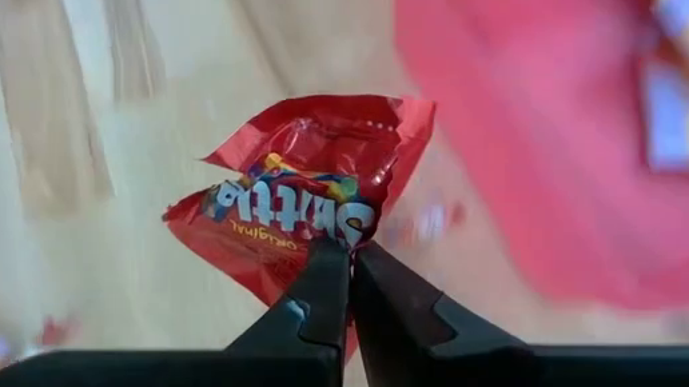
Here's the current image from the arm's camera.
Q: Which has more distance from the camera: the red square packet at 306,198 or the point at 598,119?
A: point at 598,119
Q: How far from the camera would you say the point at 473,348 is, in inches? Number only.
A: 2.4
Q: Please give distance of the point at 662,154 from the red square packet at 306,198. In inches, please. Number only.
A: 7.8
Q: Where along the depth axis is the point at 172,252, counting from the camera, in inches? Number only.
A: 7.8
